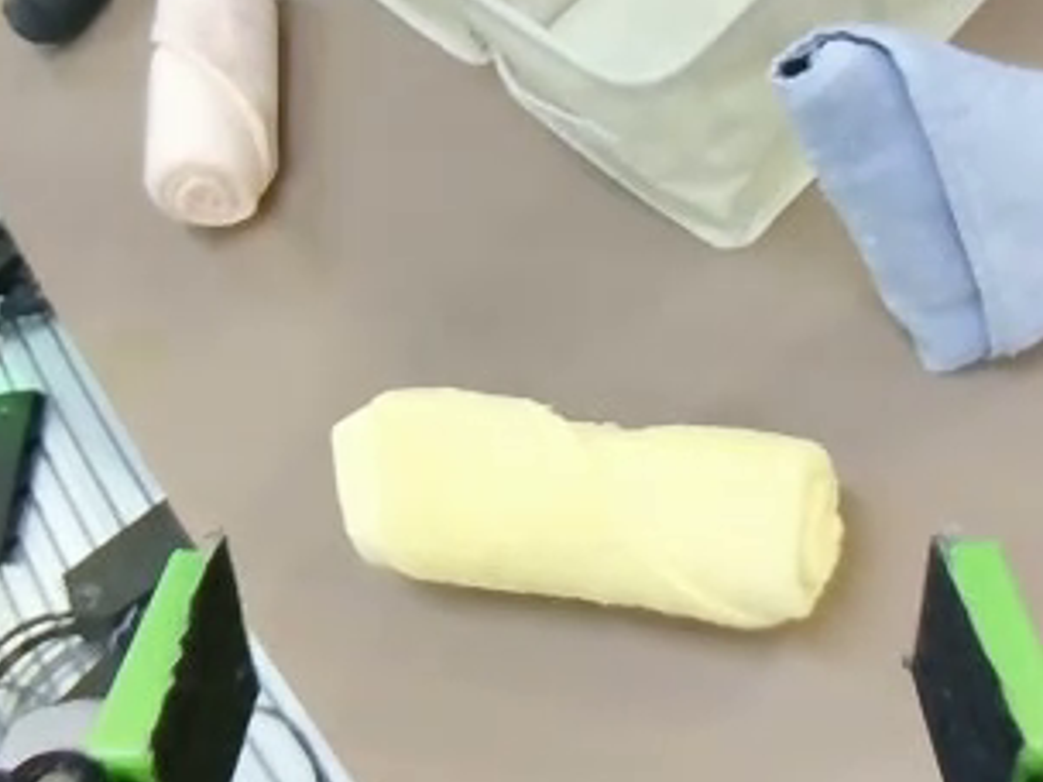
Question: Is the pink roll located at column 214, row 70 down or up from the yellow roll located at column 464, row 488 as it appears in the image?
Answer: up

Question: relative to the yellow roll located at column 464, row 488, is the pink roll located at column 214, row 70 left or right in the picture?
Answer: left

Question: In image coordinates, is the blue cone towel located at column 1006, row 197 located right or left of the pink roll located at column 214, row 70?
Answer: right

